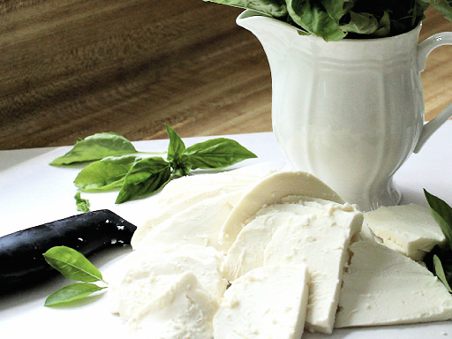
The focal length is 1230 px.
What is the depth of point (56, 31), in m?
0.823
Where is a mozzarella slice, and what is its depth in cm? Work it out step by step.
Location: (317, 252)
Opposite edges: (315, 203), (317, 330)
Apparent size = sqrt((317 - 315)^2 + (330 - 203)^2) = 127 px
Real size: about 6.0 cm
Distance from the camera = focal length * real size / apparent size = 1230 * 6.0 / 127 = 58.1 cm
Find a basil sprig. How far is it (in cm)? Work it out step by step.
Location: (143, 167)
Opposite edges: (49, 163), (254, 154)
Apparent size = sqrt((254 - 49)^2 + (163 - 154)^2) = 205 px
Real size: about 11.8 cm
Distance from the camera = focal length * real size / apparent size = 1230 * 11.8 / 205 = 70.8 cm
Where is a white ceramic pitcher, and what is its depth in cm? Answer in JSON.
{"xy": [351, 104], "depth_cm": 62.1}
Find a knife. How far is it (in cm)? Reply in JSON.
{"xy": [10, 259], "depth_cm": 59.4}
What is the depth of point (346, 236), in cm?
57.5
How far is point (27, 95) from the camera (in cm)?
81.8
